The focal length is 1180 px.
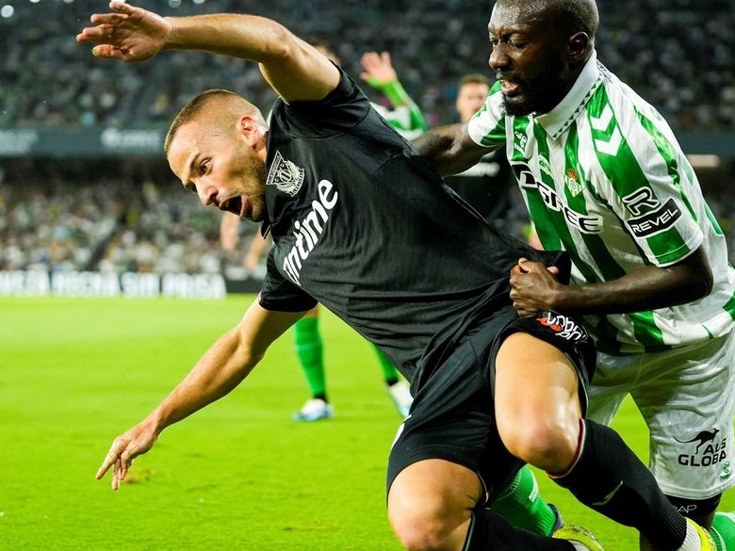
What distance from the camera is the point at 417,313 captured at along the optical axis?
3393 millimetres

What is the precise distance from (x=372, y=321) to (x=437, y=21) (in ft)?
109

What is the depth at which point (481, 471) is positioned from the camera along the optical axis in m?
3.22

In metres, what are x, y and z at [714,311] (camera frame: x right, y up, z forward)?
(1.08, -0.11, 3.77)

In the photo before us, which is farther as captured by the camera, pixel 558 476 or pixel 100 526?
pixel 100 526

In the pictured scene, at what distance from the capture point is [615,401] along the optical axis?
395 cm

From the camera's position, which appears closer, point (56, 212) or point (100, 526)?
point (100, 526)

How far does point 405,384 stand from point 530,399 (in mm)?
5310

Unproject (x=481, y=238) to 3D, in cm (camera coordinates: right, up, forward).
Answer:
(33, 11, 343)

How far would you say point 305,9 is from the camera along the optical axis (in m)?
36.4

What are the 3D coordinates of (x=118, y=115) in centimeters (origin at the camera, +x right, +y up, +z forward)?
(-736, 473, 3464)

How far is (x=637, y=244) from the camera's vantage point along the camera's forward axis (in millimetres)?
3308

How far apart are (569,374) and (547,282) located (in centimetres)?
25

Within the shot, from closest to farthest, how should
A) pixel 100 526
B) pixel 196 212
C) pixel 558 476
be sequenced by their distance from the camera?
1. pixel 558 476
2. pixel 100 526
3. pixel 196 212

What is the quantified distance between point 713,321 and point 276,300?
136 cm

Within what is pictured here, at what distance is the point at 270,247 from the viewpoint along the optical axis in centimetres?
371

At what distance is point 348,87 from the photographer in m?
3.41

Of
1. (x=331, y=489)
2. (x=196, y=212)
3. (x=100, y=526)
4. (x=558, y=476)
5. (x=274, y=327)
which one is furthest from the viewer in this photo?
(x=196, y=212)

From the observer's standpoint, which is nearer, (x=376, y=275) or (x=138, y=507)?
(x=376, y=275)

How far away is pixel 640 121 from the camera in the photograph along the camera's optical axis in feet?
10.5

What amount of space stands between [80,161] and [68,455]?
1213 inches

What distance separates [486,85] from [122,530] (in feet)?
13.4

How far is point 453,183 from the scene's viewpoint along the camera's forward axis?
775 centimetres
